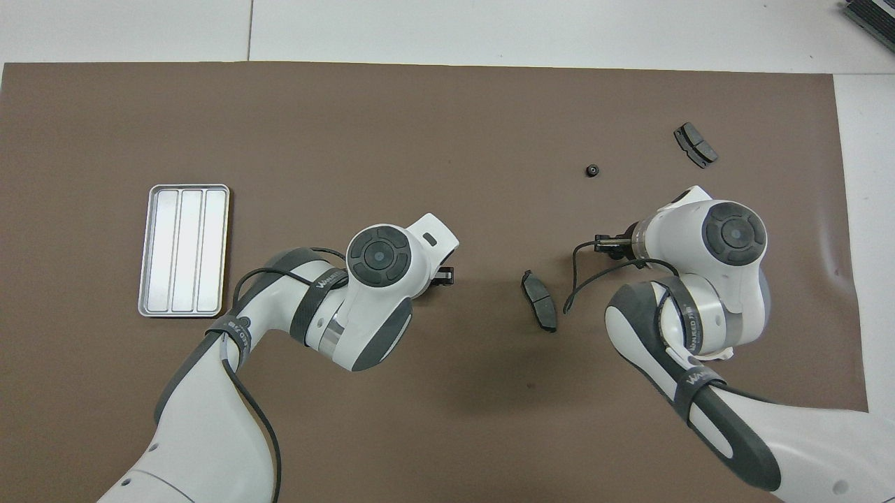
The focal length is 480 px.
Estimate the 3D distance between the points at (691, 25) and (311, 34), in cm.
75.5
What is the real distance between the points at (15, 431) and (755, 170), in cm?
140.5
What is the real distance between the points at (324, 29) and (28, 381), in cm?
83.1
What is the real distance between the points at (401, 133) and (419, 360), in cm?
42.6
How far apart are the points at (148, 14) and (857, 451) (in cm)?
124.3
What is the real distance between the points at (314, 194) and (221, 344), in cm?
46.1
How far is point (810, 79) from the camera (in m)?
0.931
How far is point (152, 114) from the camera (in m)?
0.921
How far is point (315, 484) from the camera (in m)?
0.820
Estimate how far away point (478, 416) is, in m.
0.845
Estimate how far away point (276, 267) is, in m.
0.559
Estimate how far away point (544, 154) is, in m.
0.906
